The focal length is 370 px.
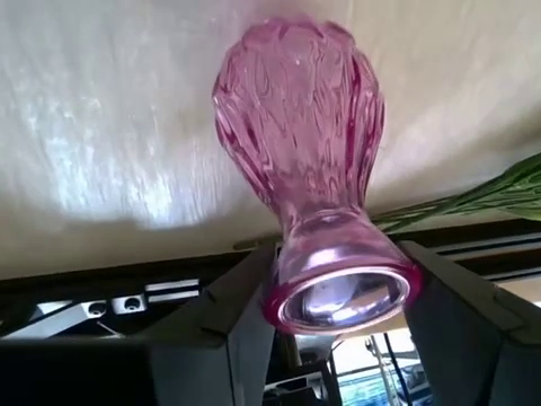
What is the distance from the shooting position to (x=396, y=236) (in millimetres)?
285

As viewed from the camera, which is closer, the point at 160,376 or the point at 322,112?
the point at 160,376

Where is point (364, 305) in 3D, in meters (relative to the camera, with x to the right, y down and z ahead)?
(0.026, 0.028, 0.097)

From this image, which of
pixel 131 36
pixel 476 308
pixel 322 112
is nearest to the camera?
pixel 476 308

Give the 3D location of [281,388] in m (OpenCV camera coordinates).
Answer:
(0.006, 0.105, 0.208)

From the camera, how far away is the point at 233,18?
6.20 inches

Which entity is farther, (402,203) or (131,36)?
(402,203)

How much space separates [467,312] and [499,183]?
0.226 m

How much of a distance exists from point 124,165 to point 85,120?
0.030 metres

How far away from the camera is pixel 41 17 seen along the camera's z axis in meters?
0.147

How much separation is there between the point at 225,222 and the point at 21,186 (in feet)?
0.367

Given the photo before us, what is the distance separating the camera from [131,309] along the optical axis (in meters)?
0.248

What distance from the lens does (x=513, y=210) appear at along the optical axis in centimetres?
27.8

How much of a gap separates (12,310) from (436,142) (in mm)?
284

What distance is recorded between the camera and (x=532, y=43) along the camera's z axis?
0.187m

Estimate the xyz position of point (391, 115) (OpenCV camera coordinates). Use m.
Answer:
(0.070, -0.050, 0.205)

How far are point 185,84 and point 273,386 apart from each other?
169mm

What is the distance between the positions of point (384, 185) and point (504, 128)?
0.278ft

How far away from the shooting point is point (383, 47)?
0.578ft

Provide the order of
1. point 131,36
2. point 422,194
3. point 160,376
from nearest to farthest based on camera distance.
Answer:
point 160,376
point 131,36
point 422,194

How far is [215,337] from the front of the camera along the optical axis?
0.057 metres

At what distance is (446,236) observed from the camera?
0.953 feet

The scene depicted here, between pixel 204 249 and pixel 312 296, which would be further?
pixel 204 249
